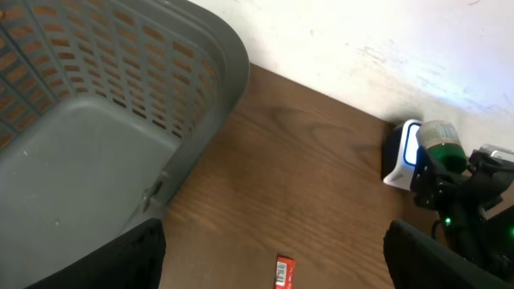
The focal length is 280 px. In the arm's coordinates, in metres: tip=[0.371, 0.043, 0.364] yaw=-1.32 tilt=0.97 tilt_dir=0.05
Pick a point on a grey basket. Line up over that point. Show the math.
Grey basket: at (124, 64)
Where the gripper would land: (200, 269)
Gap right in the picture ≈ -0.143 m
Gap up in the picture ≈ 0.245 m
Picture right, in the arm's axes = (cos(yaw), sin(yaw)) = (cos(-1.32), sin(-1.32)) = (0.248, -0.969)
Picture up, in the arm's axes = (-sin(yaw), cos(yaw)) = (0.969, 0.248)
Move = gap right × picture right + gap up × picture up = -0.143 × (0.248, -0.969) + 0.245 × (0.969, 0.248) = (0.202, 0.199) m
Target = tip + move = (0.371, 0.043) + (0.202, 0.199) = (0.573, 0.242) m
Distance to move = √(0.202² + 0.199²) = 0.284 m
Lined up already (within 0.02 m)? 0.284 ≥ 0.02, so no
